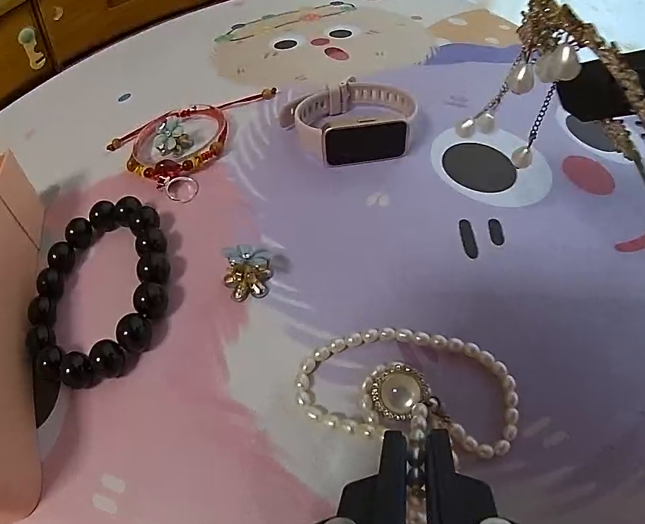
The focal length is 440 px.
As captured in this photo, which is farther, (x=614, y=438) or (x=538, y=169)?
(x=538, y=169)

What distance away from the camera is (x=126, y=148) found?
25.3cm

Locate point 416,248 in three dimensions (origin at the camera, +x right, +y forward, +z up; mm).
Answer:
(41, 186, 6)

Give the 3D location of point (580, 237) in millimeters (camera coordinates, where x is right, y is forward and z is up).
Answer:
(124, 185, 16)

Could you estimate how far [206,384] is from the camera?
0.513 feet

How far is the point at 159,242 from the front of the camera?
0.189 metres

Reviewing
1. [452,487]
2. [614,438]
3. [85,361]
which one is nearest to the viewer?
[452,487]

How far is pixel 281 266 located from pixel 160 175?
3.62 inches

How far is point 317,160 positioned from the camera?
0.225 metres

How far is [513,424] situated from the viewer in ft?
0.443

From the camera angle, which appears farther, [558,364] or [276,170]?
[276,170]

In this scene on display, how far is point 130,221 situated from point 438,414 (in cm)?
16.3

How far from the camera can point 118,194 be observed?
22.7 centimetres

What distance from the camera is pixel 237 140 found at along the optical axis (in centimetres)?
24.2

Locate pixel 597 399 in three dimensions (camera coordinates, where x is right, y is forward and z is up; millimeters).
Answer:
(105, 138, -51)

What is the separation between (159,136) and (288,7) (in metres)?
0.228

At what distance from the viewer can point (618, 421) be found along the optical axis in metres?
0.131

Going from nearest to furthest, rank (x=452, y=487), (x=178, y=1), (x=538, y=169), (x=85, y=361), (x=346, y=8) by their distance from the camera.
(x=452, y=487) → (x=85, y=361) → (x=538, y=169) → (x=346, y=8) → (x=178, y=1)

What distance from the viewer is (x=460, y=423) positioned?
13.9 centimetres

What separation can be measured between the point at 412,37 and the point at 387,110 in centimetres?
12.0

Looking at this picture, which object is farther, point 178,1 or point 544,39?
point 178,1

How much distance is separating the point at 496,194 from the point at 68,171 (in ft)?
0.850

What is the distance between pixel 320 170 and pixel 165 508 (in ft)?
0.553
